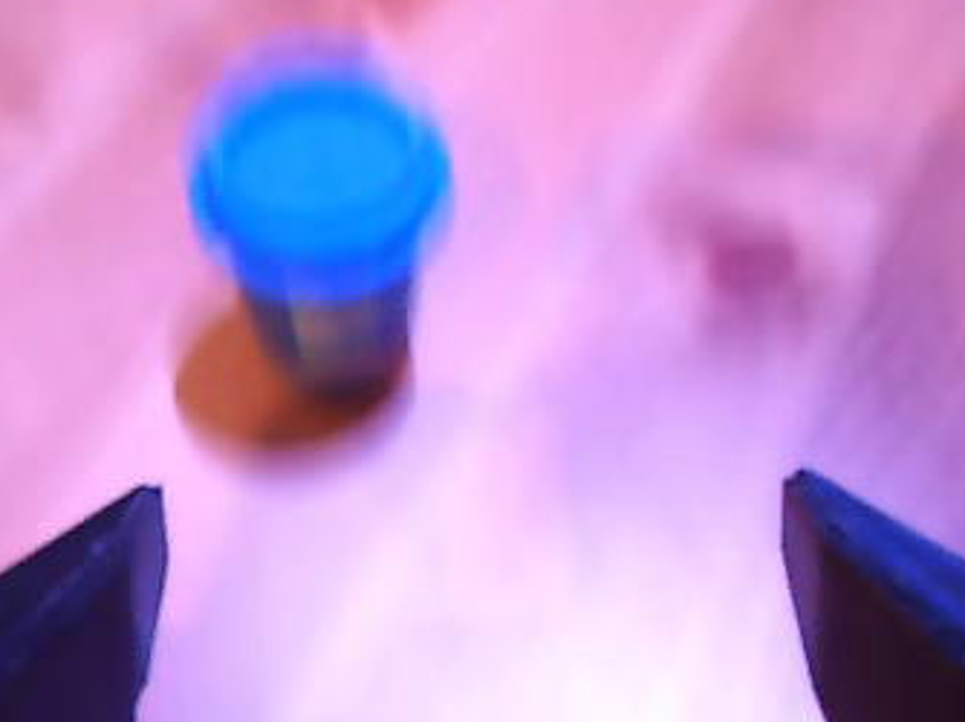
What's the cup at <322, 183>'s width? [centimetres]

It's about 3.3 centimeters across.

Quick one: depth of the cup at <322, 183>? [centimetres]

I'd estimate 17.3 centimeters.

